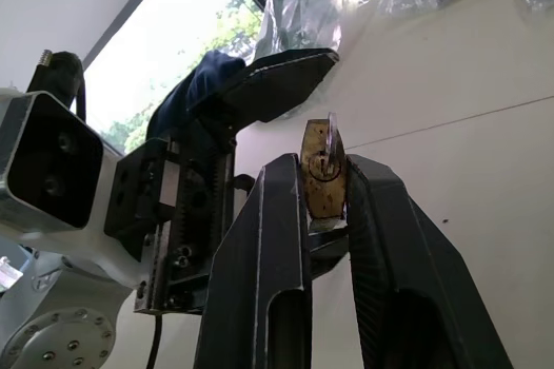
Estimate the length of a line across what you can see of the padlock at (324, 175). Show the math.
Real size: about 2.5 cm
Edges: (317, 119), (331, 220)
Size in the image = sqrt((331 - 317)^2 + (220 - 119)^2) = 102 px
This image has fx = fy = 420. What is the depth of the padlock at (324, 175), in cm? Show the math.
Depth = focal length * real size / size in the image = 420 * 2.5 / 102 = 10.3 cm
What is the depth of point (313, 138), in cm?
10.0
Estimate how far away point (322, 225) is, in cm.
10.3
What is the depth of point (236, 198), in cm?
17.5
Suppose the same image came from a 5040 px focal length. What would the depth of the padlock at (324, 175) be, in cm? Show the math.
Depth = focal length * real size / size in the image = 5040 * 2.5 / 102 = 123.5 cm
